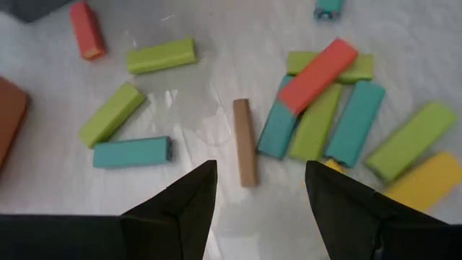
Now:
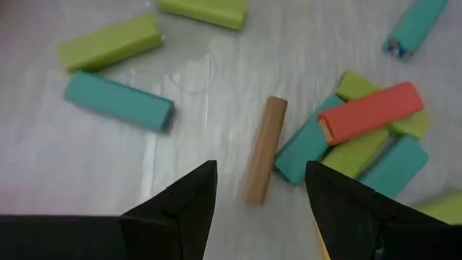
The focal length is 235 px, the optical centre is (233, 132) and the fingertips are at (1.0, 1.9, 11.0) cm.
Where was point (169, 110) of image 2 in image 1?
[167, 143]
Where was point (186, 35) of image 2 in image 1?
[159, 84]
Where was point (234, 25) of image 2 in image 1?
[189, 60]
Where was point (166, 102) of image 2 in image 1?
[163, 139]
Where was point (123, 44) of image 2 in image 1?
[118, 111]
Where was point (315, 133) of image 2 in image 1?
[280, 112]
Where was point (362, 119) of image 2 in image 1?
[310, 85]
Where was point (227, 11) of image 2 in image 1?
[179, 53]
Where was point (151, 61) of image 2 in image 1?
[142, 113]
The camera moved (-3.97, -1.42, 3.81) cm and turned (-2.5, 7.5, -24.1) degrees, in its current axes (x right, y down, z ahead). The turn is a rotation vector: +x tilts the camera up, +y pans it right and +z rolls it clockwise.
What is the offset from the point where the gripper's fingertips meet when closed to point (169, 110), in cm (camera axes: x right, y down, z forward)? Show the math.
Same point in image 1: (167, 143)
Lens distortion: small
Without the rotation = (167, 143) rotated by (2.5, -7.5, 24.1) degrees = (137, 97)
Shift in x = 137 − 169 = -32 px
Pixels from centre = 137 − 233 = -96 px
Depth = (focal length × move right − pixels from centre × move ahead) / shift = (235 × (-3.97) − (-96) × 3.81) / (-32) = (-932.95 − (-365.76)) / (-32) = -567.19 / (-32) = 17.7 cm
Right of the camera = (x − centre x) × depth / focal length = (169 − 233) × 17.7 / 235 = -4.8 cm
Down from the camera = (y − centre y) × depth / focal length = (110 − 132) × 17.7 / 235 = -1.7 cm
Offset = (right, down, depth) − fingertips = (-4.8, -1.7, 17.7) − (1.0, 1.9, 11.0) = (-5.8, -3.6, 6.7) cm
Between the fingers? no
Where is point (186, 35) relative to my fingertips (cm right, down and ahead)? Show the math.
Same point in image 1: (159, 84)
Lens distortion: small
Without the rotation = (159, 84) rotated by (2.5, -7.5, 24.1) degrees = (154, 37)
Shift in x = 154 − 186 = -32 px
Pixels from centre = 154 − 233 = -79 px
Depth = (focal length × move right − pixels from centre × move ahead) / shift = (235 × (-3.97) − (-79) × 3.81) / (-32) = (-932.95 − (-300.99)) / (-32) = -631.96 / (-32) = 19.7 cm
Right of the camera = (x − centre x) × depth / focal length = (186 − 233) × 19.7 / 235 = -3.9 cm
Down from the camera = (y − centre y) × depth / focal length = (35 − 132) × 19.7 / 235 = -8.1 cm
Offset = (right, down, depth) − fingertips = (-3.9, -8.1, 19.7) − (1.0, 1.9, 11.0) = (-4.9, -10.0, 8.7) cm
Between the fingers? no
